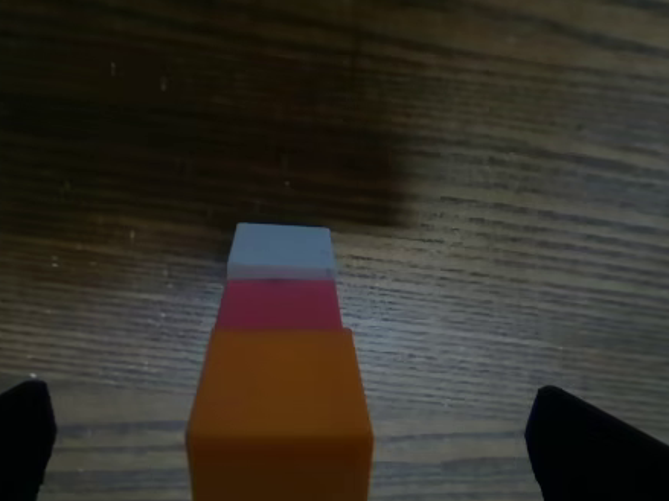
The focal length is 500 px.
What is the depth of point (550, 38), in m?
0.122
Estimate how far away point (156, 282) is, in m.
0.146
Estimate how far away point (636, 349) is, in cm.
15.5
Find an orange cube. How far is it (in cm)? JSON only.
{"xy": [279, 434], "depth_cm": 6.6}
